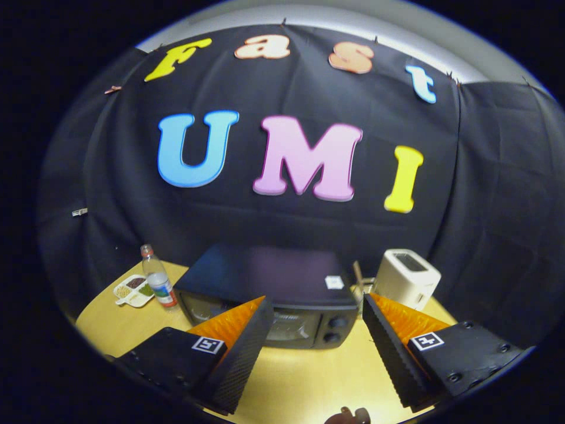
Prompt: the depth at the white pop-up toaster at 406,277 (millimetres)? A rough figure will do. Digits only.
Response: 358

Prompt: What's the distance to the thin wooden stick at 358,276 from the camera position (millimetres)? A rough figure will do. Digits only.
Response: 527

Prompt: In terms of distance to the camera, which is greater: the surface at 282,79 or the surface at 432,196?
Response: surface at 432,196

Prompt: Would the surface at 286,161 be more than 830 millimetres from the camera in this shot?
Response: no

Prompt: Which is at a greater distance from the camera, the surface at 422,237 or the surface at 232,337?
Response: surface at 422,237

Prompt: please estimate depth for the surface at 461,163
(in millimetres) A rough figure will do. Digits only.
Response: 633

Prompt: Let me know the depth of the surface at 178,174. (in millimetres) A rough figure will do. Digits only.
Response: 664

Prompt: What is the direct line distance between the surface at 461,163 and the thin wooden stick at 358,276 (millimetres)? A rough figure will do. Digits only.
Response: 860

